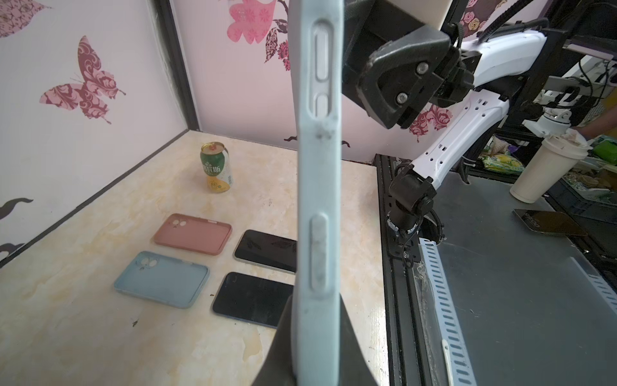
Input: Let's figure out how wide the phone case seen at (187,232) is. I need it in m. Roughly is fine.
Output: roughly 0.08 m
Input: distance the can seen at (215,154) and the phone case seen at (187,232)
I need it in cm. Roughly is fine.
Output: roughly 18 cm
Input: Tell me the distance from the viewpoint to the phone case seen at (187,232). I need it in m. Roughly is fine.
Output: roughly 0.48 m
